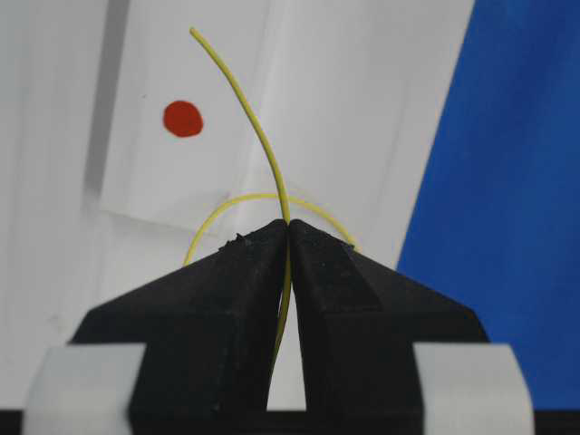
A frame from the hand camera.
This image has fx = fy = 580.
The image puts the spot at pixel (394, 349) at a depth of 7.0 cm.
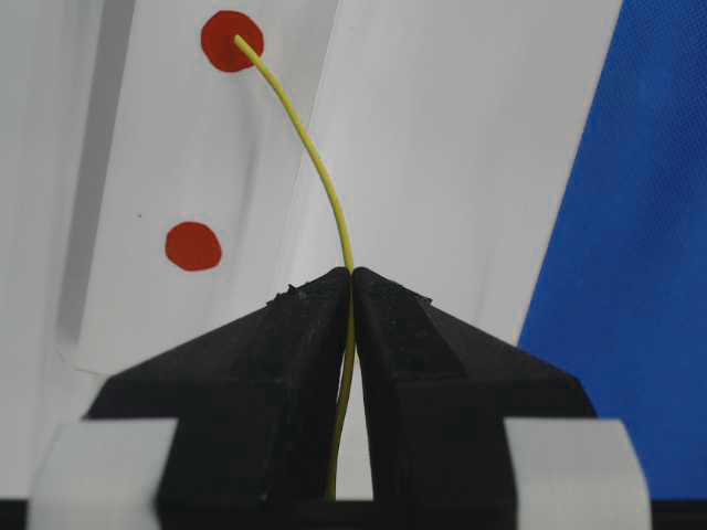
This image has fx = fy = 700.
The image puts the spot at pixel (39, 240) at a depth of 23.2 cm.
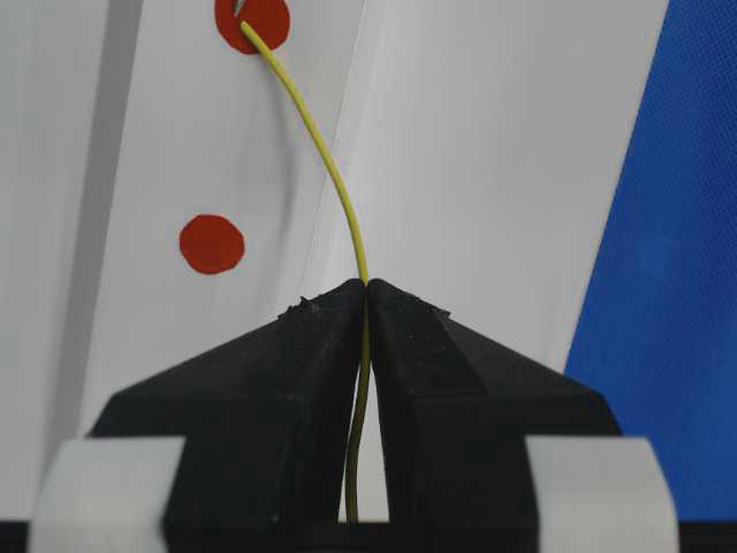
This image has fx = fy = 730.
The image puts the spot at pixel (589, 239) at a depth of 23.1 cm.
